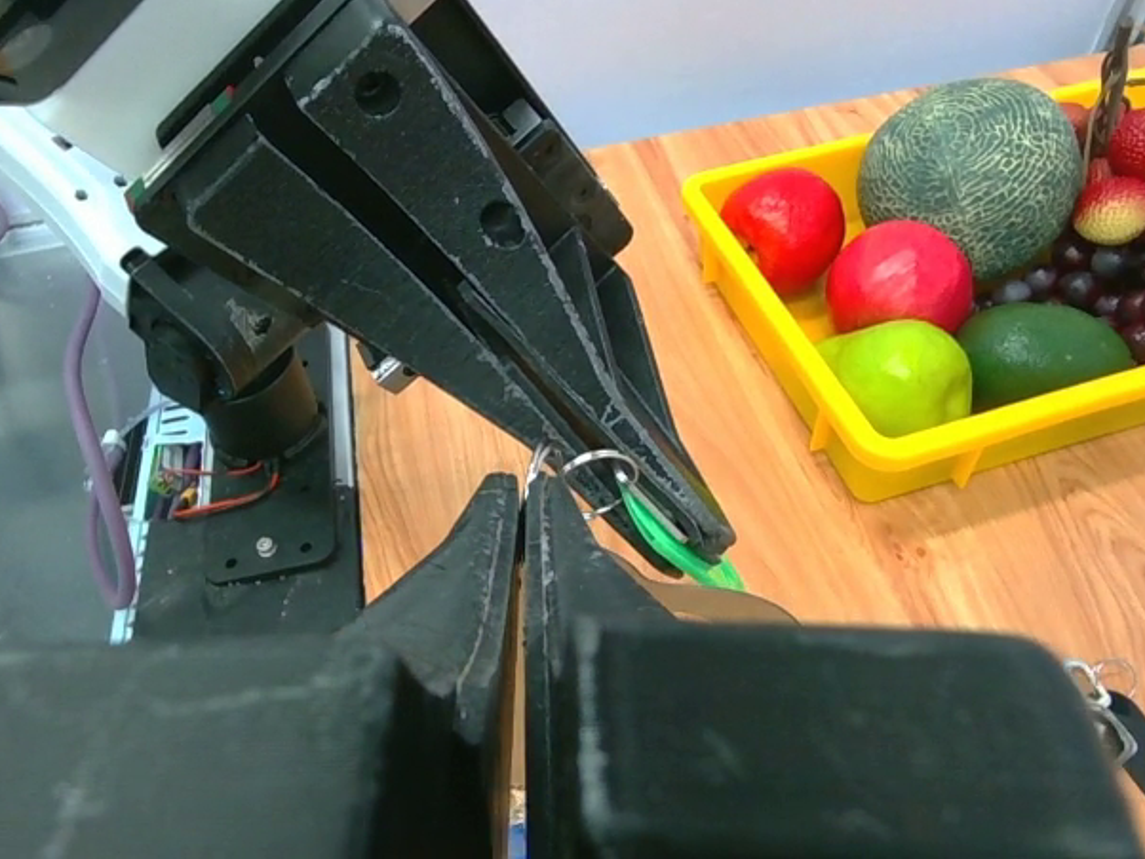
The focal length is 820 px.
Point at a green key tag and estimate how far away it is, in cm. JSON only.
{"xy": [718, 574], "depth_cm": 17.4}
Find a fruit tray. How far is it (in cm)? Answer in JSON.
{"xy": [885, 468], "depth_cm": 37.9}
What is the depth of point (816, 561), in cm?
40.9
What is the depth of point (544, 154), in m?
0.18
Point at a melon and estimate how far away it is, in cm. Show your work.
Location: (970, 164)
Endpoints: (885, 123), (1069, 214)
Apparent size = sqrt((1069 - 885)^2 + (214 - 123)^2) = 205 px
Actual size ≈ 11.2 cm
Depth = focal length * actual size / apparent size = 820 * 11.2 / 205 = 44.8 cm
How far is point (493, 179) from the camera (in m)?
0.15
